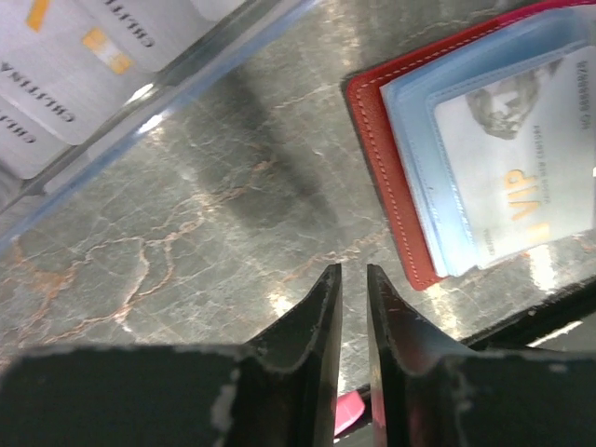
Can you tell how far the white credit card @ [41, 53] is from the camera?

10.0 cm

which way to nudge the arm for the white credit card @ [41, 53], left or right

left

